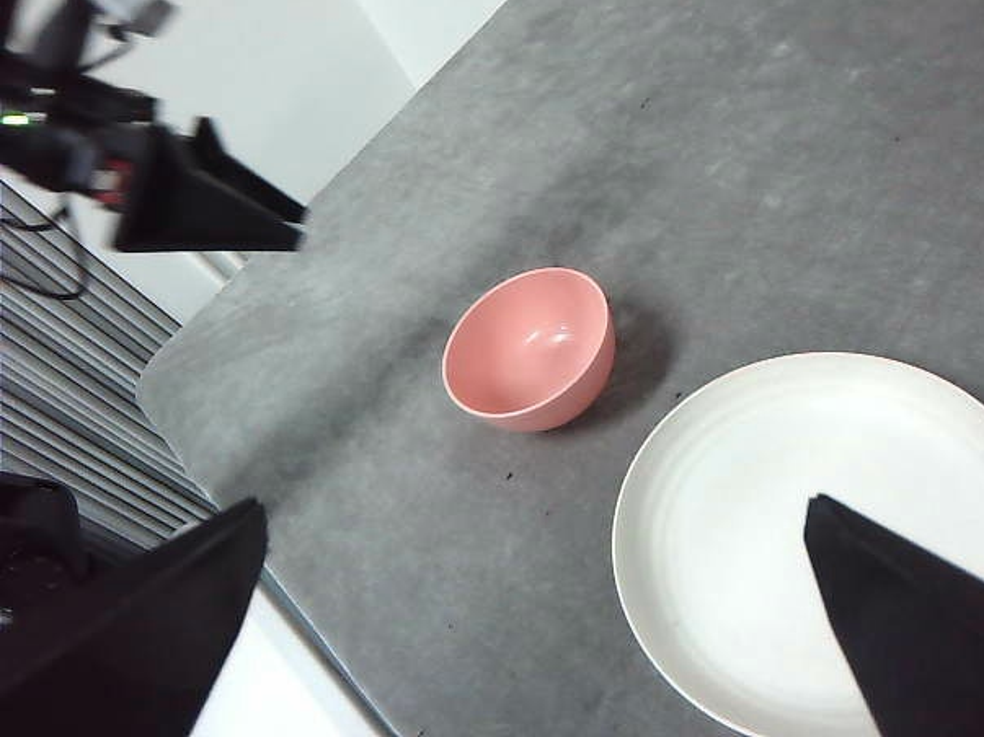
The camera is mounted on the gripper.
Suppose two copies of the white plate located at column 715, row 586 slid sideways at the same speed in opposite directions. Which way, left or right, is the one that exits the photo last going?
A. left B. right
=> A
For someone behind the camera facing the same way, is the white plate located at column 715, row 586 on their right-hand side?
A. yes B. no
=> A
